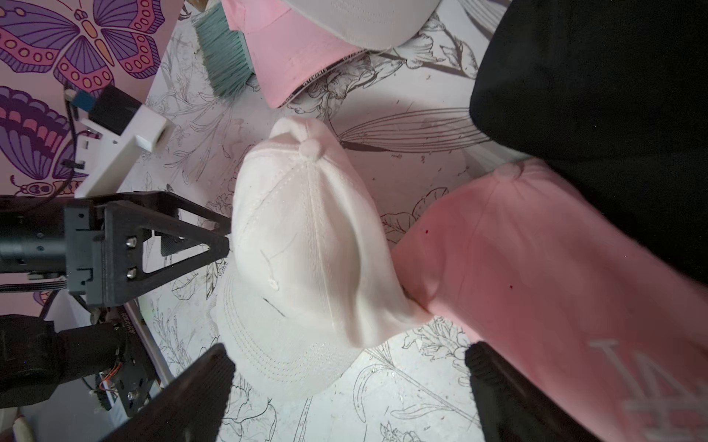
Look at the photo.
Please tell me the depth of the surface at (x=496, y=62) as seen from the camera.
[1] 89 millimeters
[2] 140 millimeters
2
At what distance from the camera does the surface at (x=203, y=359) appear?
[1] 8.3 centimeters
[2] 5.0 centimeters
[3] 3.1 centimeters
1
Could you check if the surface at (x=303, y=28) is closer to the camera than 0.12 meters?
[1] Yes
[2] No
2
